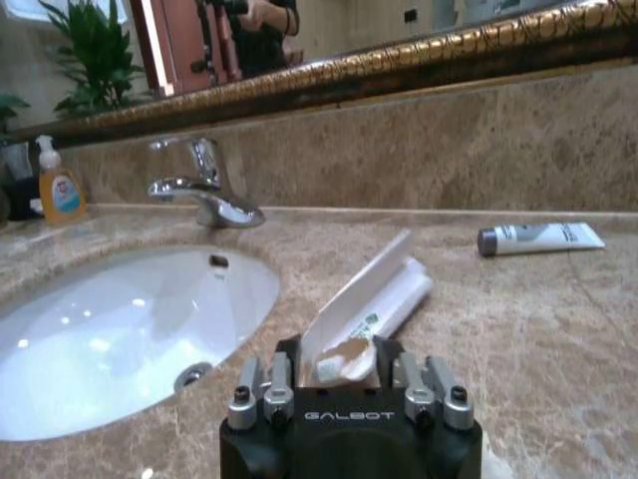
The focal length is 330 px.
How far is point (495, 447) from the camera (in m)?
0.176
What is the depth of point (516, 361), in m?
0.223
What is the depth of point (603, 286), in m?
0.272
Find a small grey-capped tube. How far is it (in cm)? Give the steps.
Position in the image: (539, 239)
Endpoints: (477, 242), (595, 233)
Span in pixels = sqrt((595 - 477)^2 + (242 - 233)^2) = 118 px
Actual span: about 11.7 cm
Distance = focal length * actual span / span in pixels = 330 * 11.7 / 118 = 32.7 cm
